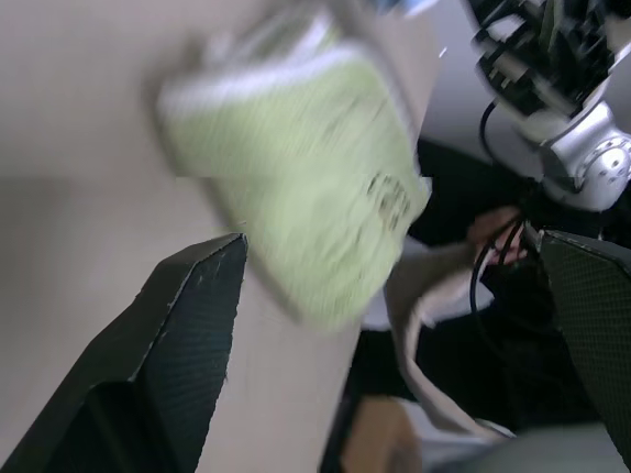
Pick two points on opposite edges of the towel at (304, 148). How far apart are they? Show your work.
Actual span ≈ 13.6 cm
Edges: (223, 43), (393, 263)
Span in the image = √((393 − 223)² + (263 − 43)²) = 278 px
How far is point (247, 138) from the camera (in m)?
0.163
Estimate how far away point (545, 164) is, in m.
0.325
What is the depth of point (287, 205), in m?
0.181
